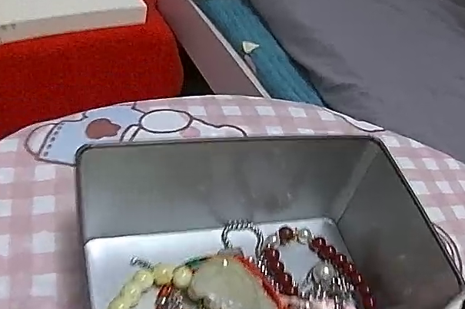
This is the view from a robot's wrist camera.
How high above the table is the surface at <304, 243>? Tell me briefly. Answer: It's 0.0 inches up.
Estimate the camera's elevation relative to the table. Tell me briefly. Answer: It's 7.7 inches up.
